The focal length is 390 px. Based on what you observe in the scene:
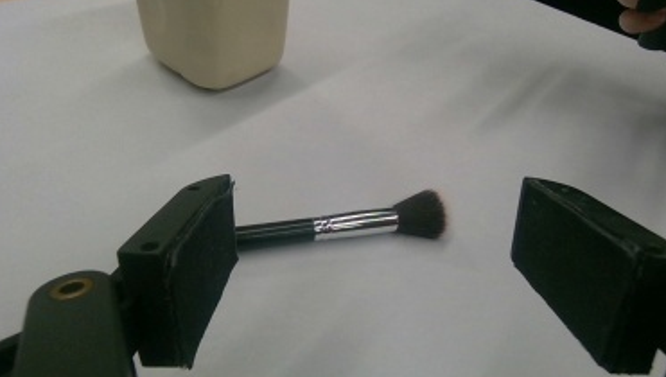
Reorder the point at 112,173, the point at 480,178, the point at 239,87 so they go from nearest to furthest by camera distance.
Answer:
1. the point at 112,173
2. the point at 480,178
3. the point at 239,87

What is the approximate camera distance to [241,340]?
0.540ft

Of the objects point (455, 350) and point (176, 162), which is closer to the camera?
point (455, 350)

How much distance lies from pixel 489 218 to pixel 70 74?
29.0 cm

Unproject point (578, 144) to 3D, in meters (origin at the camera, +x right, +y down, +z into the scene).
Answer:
(0.198, -0.035, 0.311)

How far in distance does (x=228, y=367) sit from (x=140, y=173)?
120mm

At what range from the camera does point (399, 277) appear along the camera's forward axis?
0.199 m

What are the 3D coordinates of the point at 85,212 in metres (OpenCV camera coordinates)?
(-0.124, 0.012, 0.194)

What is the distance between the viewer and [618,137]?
329mm

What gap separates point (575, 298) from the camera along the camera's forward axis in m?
0.080

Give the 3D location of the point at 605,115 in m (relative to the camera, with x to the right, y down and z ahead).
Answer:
(0.247, -0.066, 0.349)

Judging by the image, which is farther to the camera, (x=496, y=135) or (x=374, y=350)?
(x=496, y=135)

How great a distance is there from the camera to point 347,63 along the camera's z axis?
1.095 ft

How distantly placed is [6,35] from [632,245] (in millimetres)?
378

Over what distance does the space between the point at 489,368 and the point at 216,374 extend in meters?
0.119

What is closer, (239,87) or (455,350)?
(455,350)

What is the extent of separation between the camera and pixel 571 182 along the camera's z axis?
278 millimetres

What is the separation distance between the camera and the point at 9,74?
254 millimetres

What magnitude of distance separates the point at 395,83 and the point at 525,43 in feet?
0.648

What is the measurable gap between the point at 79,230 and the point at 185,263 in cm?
15.0

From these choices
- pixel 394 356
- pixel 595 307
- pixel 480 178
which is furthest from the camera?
pixel 480 178

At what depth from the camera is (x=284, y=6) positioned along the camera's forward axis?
0.269m

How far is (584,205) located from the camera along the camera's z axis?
0.083 m
